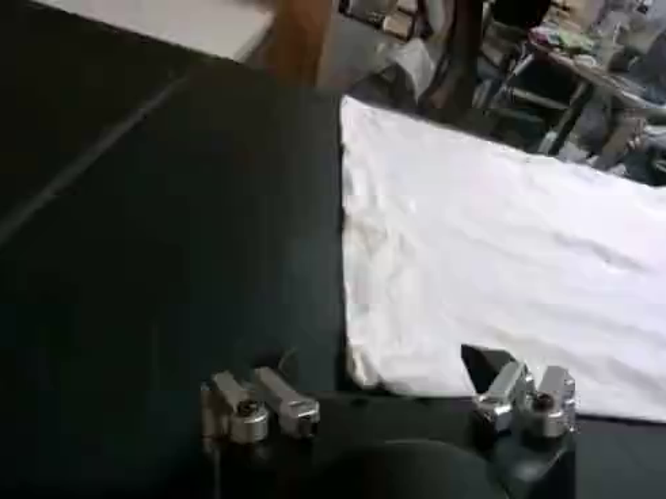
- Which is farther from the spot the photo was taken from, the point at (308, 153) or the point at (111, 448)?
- The point at (308, 153).
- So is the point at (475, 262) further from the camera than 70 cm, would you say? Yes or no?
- No.
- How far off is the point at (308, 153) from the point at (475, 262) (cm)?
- Roughly 20.6 cm.
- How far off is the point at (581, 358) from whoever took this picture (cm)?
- Roughly 30.6 cm.
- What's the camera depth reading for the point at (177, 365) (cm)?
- Roughly 23.9 cm.
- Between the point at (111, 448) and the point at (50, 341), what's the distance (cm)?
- Roughly 7.1 cm.
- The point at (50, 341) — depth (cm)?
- Roughly 23.5 cm.
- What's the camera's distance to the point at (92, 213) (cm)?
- Roughly 31.9 cm.
